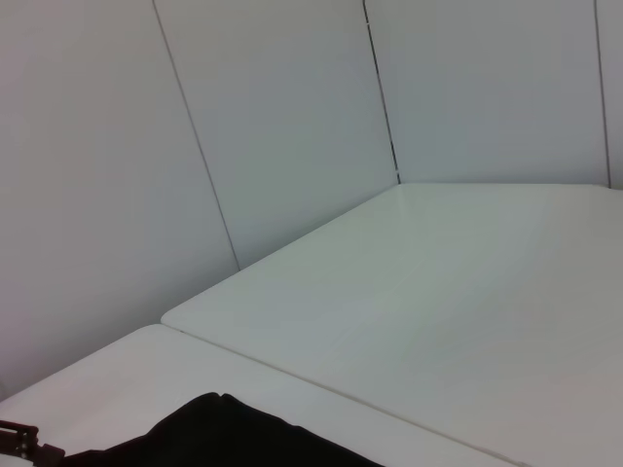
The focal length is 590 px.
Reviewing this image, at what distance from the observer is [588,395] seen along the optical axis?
484 millimetres

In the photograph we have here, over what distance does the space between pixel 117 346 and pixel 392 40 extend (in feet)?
2.225

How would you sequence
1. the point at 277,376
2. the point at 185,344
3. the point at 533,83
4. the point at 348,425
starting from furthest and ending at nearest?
1. the point at 533,83
2. the point at 185,344
3. the point at 277,376
4. the point at 348,425

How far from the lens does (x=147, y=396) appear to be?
665mm

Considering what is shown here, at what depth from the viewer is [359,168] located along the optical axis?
1119mm

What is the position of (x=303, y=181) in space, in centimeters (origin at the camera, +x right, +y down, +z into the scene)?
(-2.5, -9.7, 105.6)

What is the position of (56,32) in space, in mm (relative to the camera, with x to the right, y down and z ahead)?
(-342, -266, 782)

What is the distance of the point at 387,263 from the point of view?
0.842m

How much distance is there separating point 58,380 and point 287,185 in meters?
0.480

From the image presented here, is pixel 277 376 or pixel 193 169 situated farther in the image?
pixel 193 169

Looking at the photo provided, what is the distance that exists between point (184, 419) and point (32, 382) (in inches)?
14.70

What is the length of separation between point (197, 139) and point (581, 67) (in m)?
0.579

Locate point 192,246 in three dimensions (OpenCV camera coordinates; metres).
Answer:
(-0.202, 0.018, 0.954)

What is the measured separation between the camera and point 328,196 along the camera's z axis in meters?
1.094

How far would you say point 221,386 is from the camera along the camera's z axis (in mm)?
642

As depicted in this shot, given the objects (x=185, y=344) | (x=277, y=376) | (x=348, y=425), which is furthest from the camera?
(x=185, y=344)

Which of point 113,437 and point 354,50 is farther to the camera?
point 354,50

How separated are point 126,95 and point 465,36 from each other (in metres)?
0.532

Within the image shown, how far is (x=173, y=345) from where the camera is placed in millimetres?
769

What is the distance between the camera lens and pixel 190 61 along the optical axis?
895mm

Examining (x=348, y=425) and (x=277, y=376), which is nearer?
(x=348, y=425)

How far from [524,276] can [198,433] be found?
0.408 metres

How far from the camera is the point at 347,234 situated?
39.28 inches
